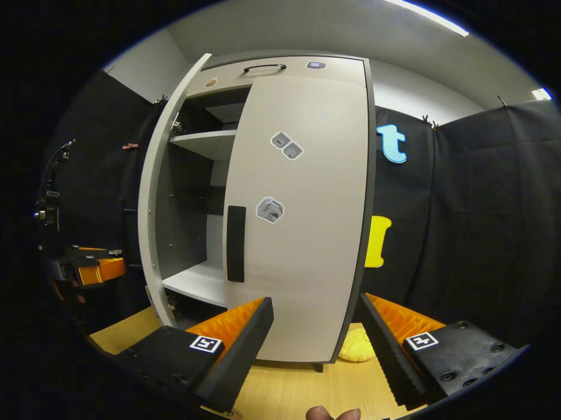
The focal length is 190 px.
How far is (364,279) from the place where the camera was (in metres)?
0.889

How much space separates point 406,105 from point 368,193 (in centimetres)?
124.6

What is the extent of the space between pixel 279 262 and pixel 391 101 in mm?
1366

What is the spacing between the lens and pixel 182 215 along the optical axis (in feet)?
1.782

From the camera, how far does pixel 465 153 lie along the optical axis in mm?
575

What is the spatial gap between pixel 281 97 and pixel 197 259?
64.4cm

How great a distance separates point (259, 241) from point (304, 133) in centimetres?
23.7

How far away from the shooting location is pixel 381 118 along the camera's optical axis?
87.3 cm

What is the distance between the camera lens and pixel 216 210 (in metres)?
0.700

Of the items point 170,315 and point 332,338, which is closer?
point 332,338

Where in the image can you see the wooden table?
(299, 391)

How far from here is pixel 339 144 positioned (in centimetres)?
31.2

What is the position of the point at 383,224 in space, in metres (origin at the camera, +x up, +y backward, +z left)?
(-0.088, -0.875, -0.534)

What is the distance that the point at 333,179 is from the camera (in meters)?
0.314

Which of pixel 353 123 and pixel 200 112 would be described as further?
pixel 200 112

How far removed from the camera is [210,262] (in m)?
0.680

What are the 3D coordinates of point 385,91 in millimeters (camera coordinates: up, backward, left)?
(1030, -964, -723)

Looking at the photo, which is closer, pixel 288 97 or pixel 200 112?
pixel 288 97
